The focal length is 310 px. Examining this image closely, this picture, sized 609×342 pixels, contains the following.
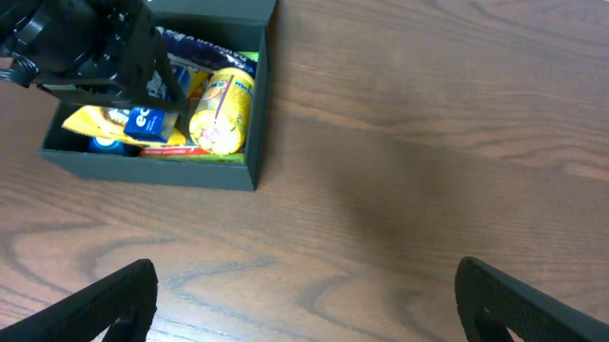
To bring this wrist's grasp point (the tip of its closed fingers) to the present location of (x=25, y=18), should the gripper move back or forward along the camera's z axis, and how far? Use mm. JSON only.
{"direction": "forward", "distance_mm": 73}

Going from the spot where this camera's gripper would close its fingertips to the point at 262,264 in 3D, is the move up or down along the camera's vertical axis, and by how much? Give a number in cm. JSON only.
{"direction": "down", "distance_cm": 6.7}

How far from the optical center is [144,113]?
28.2 centimetres

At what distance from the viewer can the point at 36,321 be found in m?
0.061

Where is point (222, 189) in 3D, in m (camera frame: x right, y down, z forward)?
(-0.092, 0.023, 0.359)

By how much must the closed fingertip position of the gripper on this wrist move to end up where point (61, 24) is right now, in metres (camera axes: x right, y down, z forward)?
(-0.141, -0.121, 0.085)

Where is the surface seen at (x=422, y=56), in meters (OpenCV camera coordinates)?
(0.176, -0.166, 0.449)

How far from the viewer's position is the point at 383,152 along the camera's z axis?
38.8 cm

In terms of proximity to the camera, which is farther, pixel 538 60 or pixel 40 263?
pixel 538 60

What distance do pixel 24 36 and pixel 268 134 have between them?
248 mm

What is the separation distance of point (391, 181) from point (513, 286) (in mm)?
307

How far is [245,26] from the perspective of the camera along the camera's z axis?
0.360 m

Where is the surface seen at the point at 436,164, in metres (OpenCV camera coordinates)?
(0.169, -0.006, 0.386)

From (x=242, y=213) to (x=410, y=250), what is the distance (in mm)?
194

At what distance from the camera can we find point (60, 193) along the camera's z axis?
13.74 inches

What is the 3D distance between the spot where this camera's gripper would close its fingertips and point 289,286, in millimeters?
247

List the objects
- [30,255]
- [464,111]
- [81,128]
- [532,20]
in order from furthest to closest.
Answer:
[532,20], [464,111], [30,255], [81,128]

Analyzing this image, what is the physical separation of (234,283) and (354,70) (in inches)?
12.44

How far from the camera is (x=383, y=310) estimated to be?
0.321 m

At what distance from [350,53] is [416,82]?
101 millimetres

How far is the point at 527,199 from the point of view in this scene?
14.77 inches

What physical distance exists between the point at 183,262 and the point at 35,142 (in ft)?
0.786

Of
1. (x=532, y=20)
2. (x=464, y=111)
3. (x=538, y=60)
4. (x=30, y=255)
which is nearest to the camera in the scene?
(x=30, y=255)

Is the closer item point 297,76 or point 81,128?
point 81,128

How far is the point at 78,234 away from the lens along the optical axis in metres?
0.333

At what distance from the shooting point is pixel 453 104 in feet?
1.378
